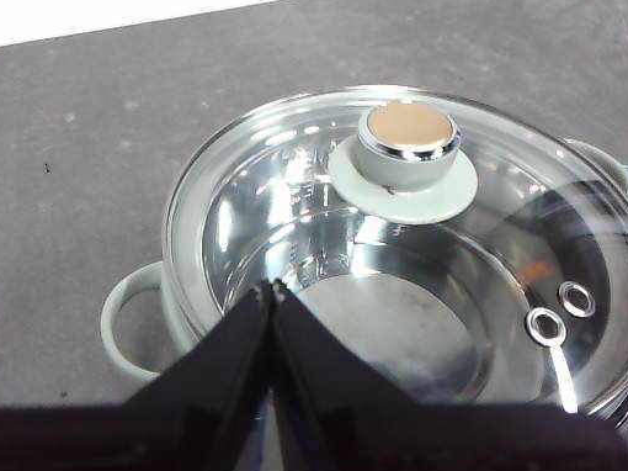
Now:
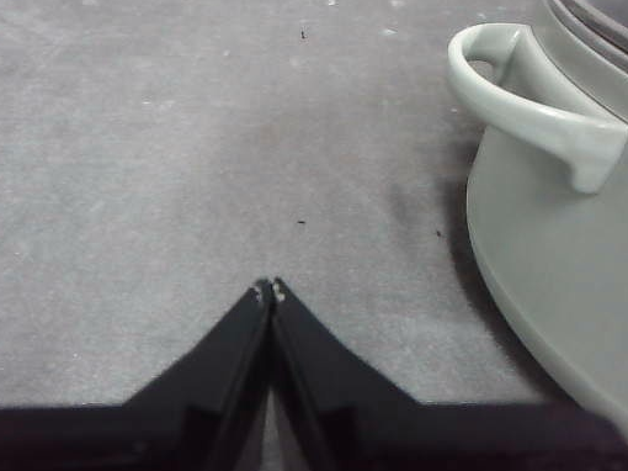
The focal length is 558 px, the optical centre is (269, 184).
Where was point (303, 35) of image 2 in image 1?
[47, 167]
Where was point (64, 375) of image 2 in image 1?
out of view
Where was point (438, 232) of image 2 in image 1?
hidden
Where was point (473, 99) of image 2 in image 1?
[118, 364]
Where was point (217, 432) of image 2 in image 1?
on the gripper
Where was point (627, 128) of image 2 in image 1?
hidden
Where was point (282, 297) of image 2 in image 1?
on the gripper
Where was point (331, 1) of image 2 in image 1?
[71, 116]
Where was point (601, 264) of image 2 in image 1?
hidden
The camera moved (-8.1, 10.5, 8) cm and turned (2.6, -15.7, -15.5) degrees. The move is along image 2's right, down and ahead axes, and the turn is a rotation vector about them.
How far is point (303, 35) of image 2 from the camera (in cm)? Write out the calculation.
In image 1: (47, 167)
Lens distortion: small
Corrected for the turn = (47, 167) rotated by (-2.6, 15.7, 15.5) degrees = (217, 157)
Shift in y = 157 − 35 = 122 px
Pixels from centre = 157 − 184 = -27 px
Depth = (focal length × move down − pixels from centre × move ahead) / shift = (558 × 10.5 − (-27) × 8) / 122 = (5859 − (-216)) / 122 = 6075 / 122 = 49.8 cm
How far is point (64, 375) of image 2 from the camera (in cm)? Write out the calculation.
In image 1: out of view, so can't triangulate
Depth ≈ 22.8 cm
